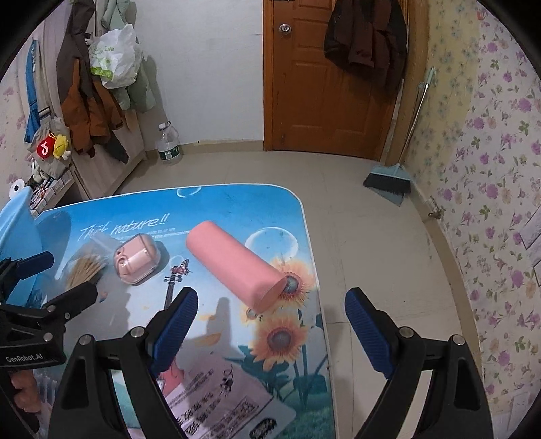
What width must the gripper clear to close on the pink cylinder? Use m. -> 0.035
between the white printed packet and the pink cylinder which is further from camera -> pink cylinder
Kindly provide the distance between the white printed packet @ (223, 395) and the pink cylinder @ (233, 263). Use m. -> 0.097
